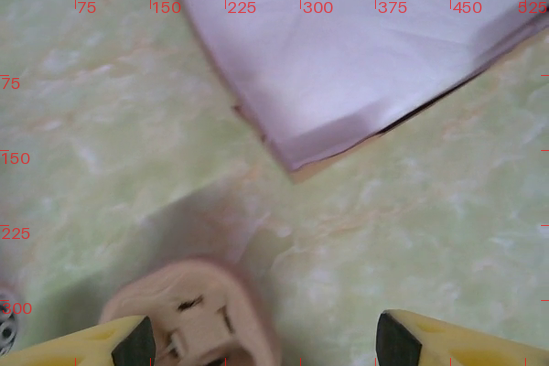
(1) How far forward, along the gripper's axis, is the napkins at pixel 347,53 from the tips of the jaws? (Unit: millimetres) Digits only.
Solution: 200
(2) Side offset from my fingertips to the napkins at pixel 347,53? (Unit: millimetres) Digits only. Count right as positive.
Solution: 61
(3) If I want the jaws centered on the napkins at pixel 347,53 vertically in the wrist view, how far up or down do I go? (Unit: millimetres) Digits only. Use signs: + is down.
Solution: -55
